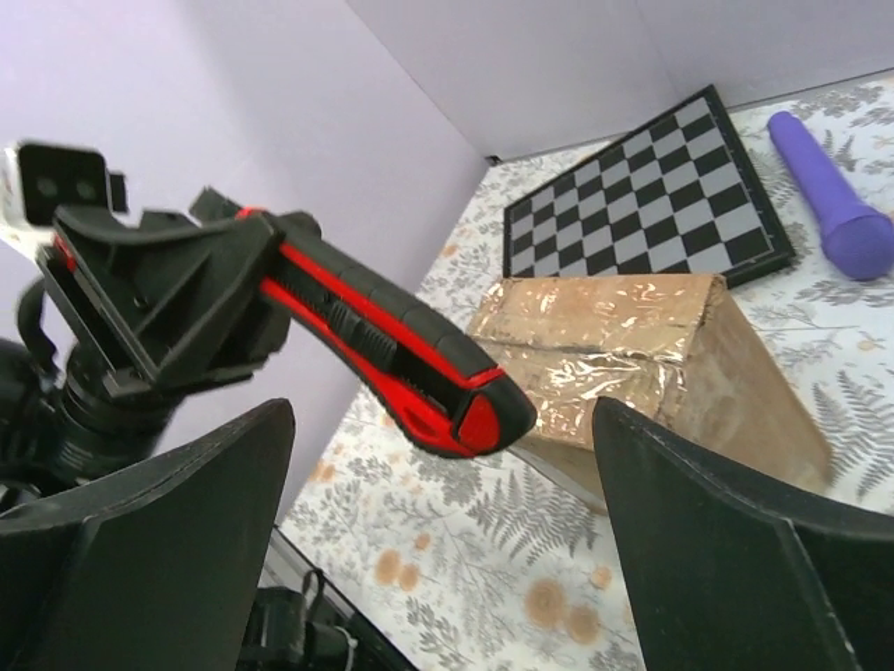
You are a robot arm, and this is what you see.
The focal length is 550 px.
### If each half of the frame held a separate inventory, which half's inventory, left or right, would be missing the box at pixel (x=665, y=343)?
left

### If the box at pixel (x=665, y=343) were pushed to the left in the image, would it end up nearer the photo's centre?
yes

